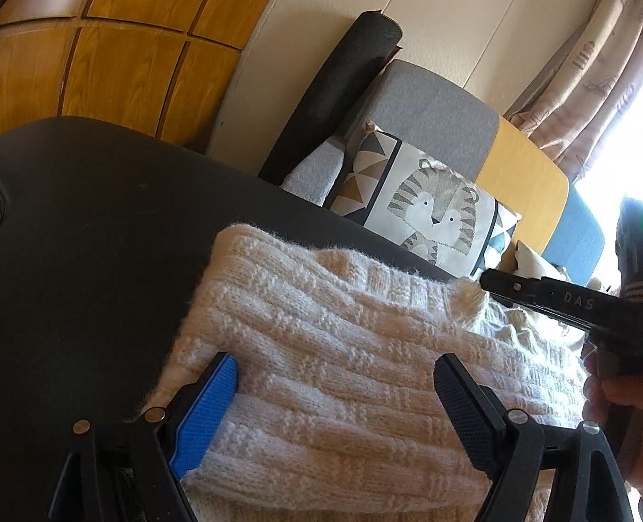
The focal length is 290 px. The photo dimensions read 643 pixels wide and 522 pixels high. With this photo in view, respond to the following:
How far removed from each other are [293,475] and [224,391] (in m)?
0.042

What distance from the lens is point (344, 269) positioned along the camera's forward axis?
194 millimetres

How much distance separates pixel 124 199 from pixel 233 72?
0.993 meters

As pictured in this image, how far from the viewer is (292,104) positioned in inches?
37.48

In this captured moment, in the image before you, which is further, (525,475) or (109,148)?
(109,148)

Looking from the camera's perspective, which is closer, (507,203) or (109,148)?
(109,148)

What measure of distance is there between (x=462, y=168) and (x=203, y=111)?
88.3 cm

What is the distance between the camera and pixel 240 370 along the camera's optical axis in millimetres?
112

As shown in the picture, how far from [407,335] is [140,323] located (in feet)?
0.499

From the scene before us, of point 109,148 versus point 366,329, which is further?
point 109,148

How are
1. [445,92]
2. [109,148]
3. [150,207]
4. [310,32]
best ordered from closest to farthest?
[150,207], [109,148], [445,92], [310,32]

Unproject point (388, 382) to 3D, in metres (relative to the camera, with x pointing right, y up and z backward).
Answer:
(0.035, -0.063, -0.137)

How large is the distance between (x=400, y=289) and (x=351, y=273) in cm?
4.3

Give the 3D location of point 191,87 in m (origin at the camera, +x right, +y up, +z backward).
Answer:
(-0.409, 0.545, -0.708)

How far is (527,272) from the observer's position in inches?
27.67

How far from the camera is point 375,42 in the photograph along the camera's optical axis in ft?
2.233

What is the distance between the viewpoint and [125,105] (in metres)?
0.489

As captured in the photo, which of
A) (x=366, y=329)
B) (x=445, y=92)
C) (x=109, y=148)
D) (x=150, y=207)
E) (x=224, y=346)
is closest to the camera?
(x=224, y=346)

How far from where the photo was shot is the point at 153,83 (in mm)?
534

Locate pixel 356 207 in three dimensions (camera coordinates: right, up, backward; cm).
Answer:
(8.1, 12.6, -66.1)

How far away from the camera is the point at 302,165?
0.450 metres

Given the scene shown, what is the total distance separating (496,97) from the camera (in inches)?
31.70

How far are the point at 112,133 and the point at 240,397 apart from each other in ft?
1.208
